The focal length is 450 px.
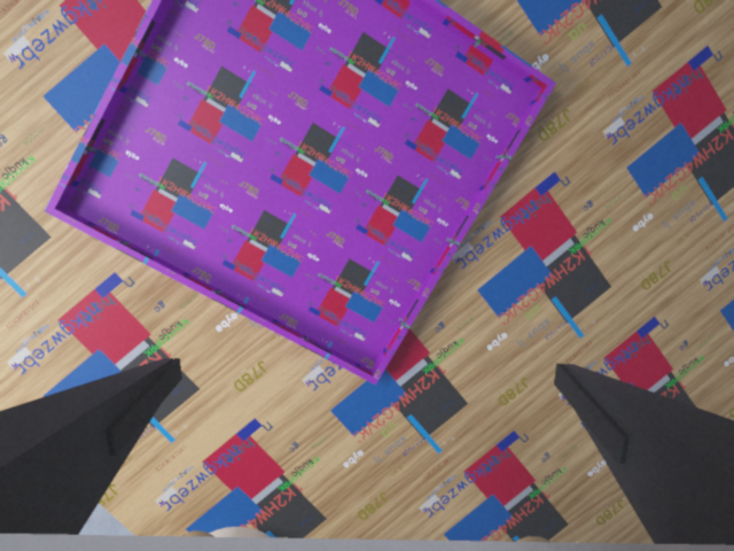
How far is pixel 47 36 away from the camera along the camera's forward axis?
12.17 inches

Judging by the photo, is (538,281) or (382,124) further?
(538,281)

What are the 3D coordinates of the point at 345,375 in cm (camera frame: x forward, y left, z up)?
(36.8, 1.7, -8.2)

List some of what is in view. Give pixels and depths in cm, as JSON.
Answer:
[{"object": "tray", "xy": [302, 158], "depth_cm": 33.6}]

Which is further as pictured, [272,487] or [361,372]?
[272,487]

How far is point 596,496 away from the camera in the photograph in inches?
16.11

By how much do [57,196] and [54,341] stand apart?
0.363 ft

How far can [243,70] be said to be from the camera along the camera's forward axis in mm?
322

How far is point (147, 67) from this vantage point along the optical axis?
0.32 metres

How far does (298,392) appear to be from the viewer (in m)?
0.37

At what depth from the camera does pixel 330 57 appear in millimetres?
327

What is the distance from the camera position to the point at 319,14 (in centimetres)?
32.2

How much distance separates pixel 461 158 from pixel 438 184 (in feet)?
0.09

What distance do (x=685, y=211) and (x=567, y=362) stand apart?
0.16m

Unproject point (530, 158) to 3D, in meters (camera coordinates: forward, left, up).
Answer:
(0.356, -0.129, 0.092)

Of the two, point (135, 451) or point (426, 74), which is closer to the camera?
point (426, 74)

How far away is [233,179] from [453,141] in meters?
0.17

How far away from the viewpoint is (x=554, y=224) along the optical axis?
14.42 inches
